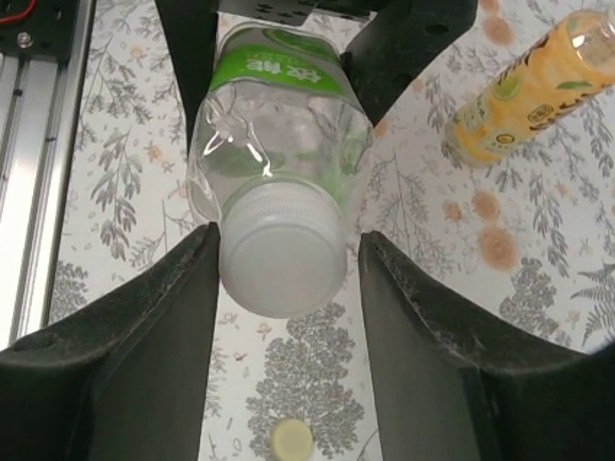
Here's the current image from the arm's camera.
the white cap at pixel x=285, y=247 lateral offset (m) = 0.001 to the left
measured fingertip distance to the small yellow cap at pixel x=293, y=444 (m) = 0.318
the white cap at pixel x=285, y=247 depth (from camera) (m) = 0.140
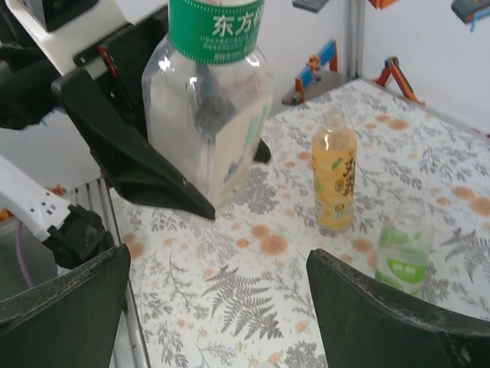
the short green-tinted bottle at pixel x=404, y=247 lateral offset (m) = 0.213 to the right
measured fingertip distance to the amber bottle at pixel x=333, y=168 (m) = 0.377
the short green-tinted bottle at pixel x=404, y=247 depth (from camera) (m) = 0.400
